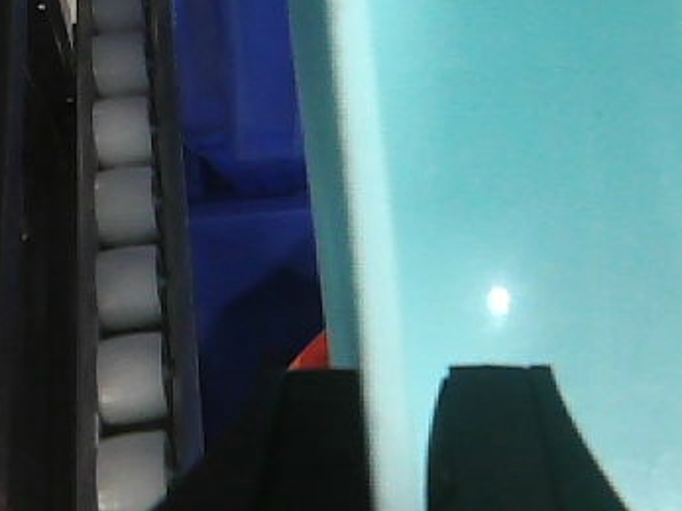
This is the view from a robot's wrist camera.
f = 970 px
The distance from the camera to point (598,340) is 20.1 cm.
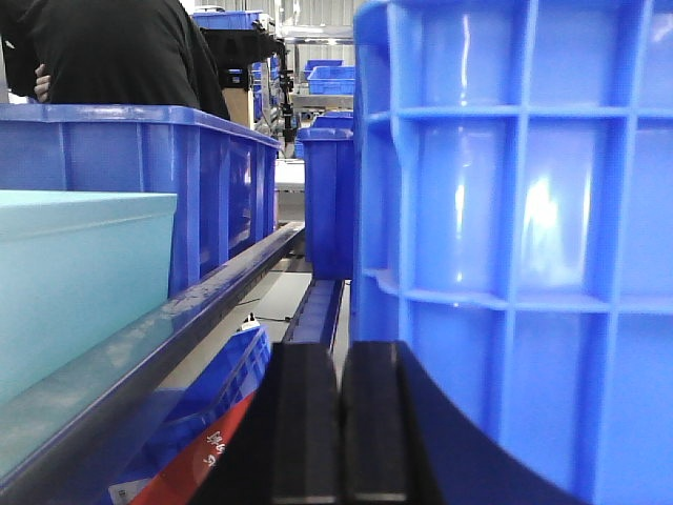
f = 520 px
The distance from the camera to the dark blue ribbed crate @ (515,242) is 18.2 cm.
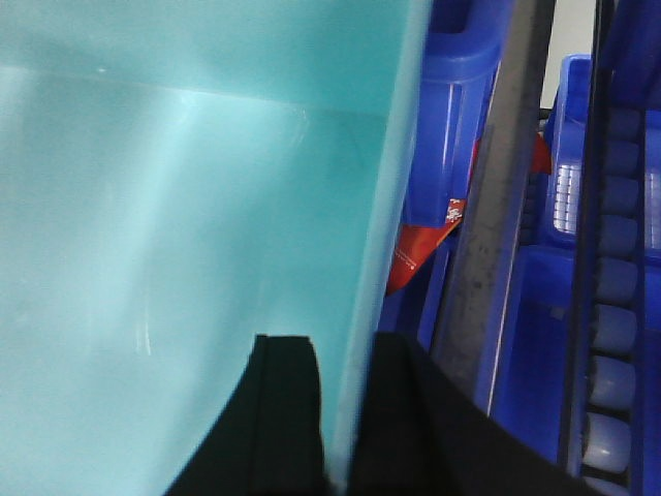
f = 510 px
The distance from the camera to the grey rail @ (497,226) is 31.6 cm.
